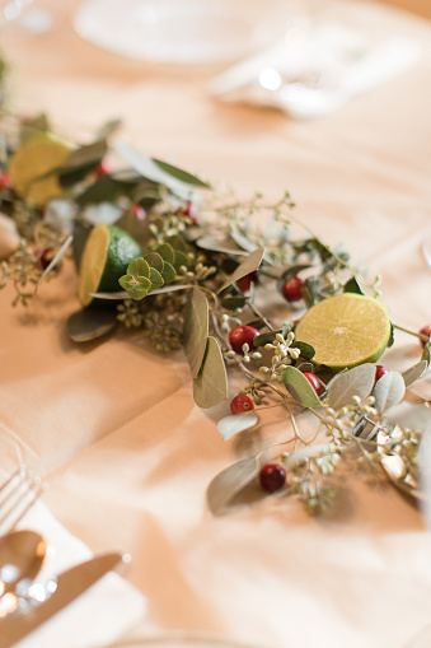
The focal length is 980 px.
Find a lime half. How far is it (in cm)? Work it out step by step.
Pixel: (346, 330)
Edge pixels: (296, 335), (389, 326)
Span in pixels = sqrt((389 - 296)^2 + (335 - 326)^2) = 93 px
Real span: about 4.8 cm
Distance from the camera = focal length * real span / span in pixels = 980 * 4.8 / 93 = 50.6 cm
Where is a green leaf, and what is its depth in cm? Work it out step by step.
Pixel: (196, 329)
Edge pixels: (193, 377), (197, 288)
Span in pixels = sqrt((197 - 193)^2 + (377 - 288)^2) = 89 px
Real span: about 4.8 cm
Distance from the camera = focal length * real span / span in pixels = 980 * 4.8 / 89 = 52.9 cm
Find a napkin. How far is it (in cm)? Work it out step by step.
Pixel: (315, 70)
Edge pixels: (209, 88), (420, 52)
Span in pixels = sqrt((420 - 209)^2 + (88 - 52)^2) = 214 px
Real span: about 17.9 cm
Distance from the camera = focal length * real span / span in pixels = 980 * 17.9 / 214 = 82.0 cm
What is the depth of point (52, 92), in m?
0.836
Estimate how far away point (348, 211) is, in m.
0.671
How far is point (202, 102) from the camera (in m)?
0.815
